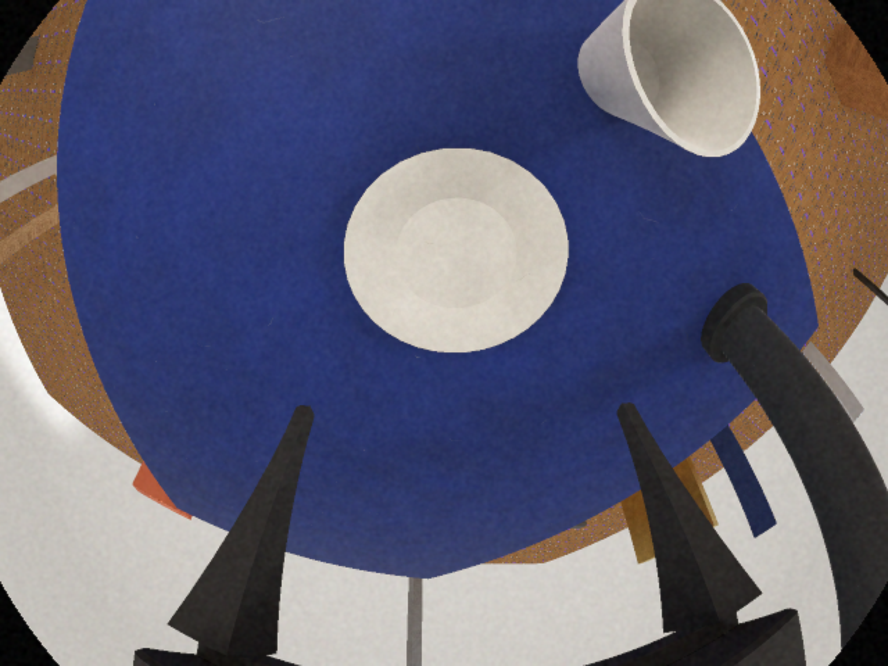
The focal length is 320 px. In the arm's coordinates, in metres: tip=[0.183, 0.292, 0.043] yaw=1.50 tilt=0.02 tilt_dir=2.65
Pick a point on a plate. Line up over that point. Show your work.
Plate: pixel (455, 250)
Where the gripper would land: (456, 256)
Error right in the picture ≈ -0.001 m
Error up in the picture ≈ 0.004 m
Picture right, in the arm's axes = (cos(yaw), sin(yaw)) = (cos(1.50), sin(1.50)) = (0.071, 0.997)
Picture up, in the arm's axes = (-sin(yaw), cos(yaw)) = (-0.997, 0.071)
Move = error right · picture right + error up · picture up = -0.001 · (0.071, 0.997) + 0.004 · (-0.997, 0.071) = (-0.004, -0.001) m
Target = tip + move = (0.183, 0.292) + (-0.004, -0.001) = (0.179, 0.291) m
Length of the move = √((-0.004)² + (-0.001)²) = 0.004 m
Already lined up (within 0.02 m)? 0.004 < 0.02, so yes
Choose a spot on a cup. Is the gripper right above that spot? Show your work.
Cup: pixel (672, 77)
Where the gripper would land: (456, 256)
Error right in the picture ≈ 0.126 m
Error up in the picture ≈ 0.138 m
Picture right, in the arm's axes = (cos(yaw), sin(yaw)) = (cos(1.50), sin(1.50)) = (0.071, 0.997)
Picture up, in the arm's axes = (-sin(yaw), cos(yaw)) = (-0.997, 0.071)
Move = error right · picture right + error up · picture up = 0.126 · (0.071, 0.997) + 0.138 · (-0.997, 0.071) = (-0.129, 0.135) m
Target = tip + move = (0.183, 0.292) + (-0.129, 0.135) = (0.054, 0.427) m
Length of the move = √((-0.129)² + 0.135²) = 0.187 m
Lined up (within 0.02 m)? 0.187 ≥ 0.02, so no
